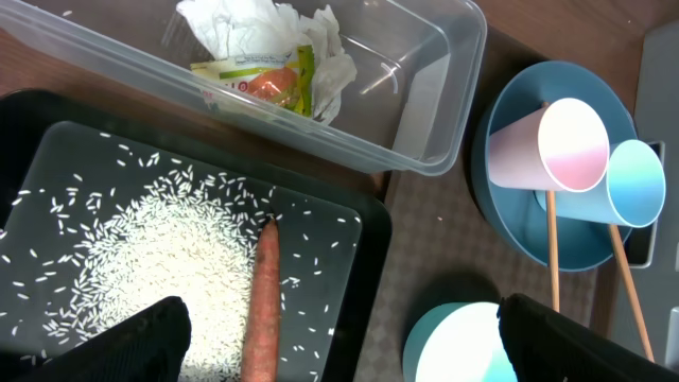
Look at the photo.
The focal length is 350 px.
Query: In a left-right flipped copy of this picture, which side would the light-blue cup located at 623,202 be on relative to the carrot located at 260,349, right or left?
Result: left
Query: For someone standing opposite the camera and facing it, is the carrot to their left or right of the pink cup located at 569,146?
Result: right
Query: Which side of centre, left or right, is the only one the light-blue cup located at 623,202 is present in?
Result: right
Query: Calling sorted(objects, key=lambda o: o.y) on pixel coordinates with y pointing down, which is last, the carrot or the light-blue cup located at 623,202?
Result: the carrot
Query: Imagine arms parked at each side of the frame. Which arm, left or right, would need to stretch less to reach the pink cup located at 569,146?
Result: right
